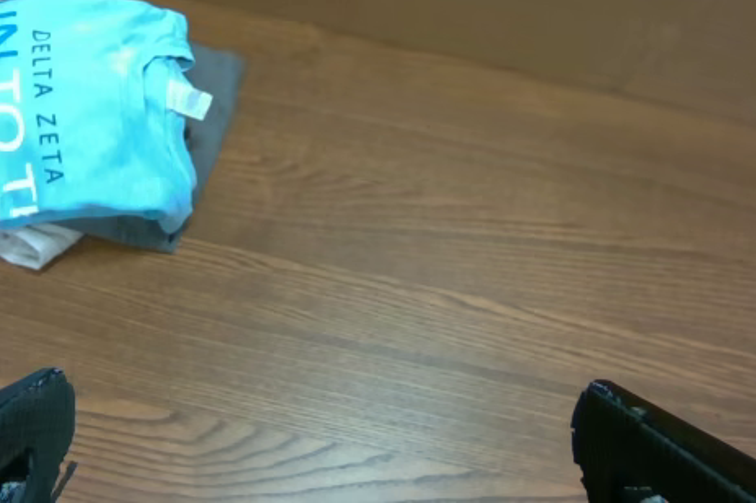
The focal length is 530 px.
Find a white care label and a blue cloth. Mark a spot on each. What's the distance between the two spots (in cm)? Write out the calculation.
White care label: at (189, 101), depth ≈ 50.3 cm
Blue cloth: at (49, 131), depth ≈ 42.9 cm
Gap across the image ≈ 10.3 cm
Depth gap = 50.3 - 42.9 = 7.4 cm
Distance = sqrt(gap across the image^2 + depth gap^2) = sqrt(10.3^2 + 7.4^2) = 12.7 cm
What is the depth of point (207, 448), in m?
0.42
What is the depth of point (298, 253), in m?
0.53
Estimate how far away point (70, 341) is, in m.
0.45
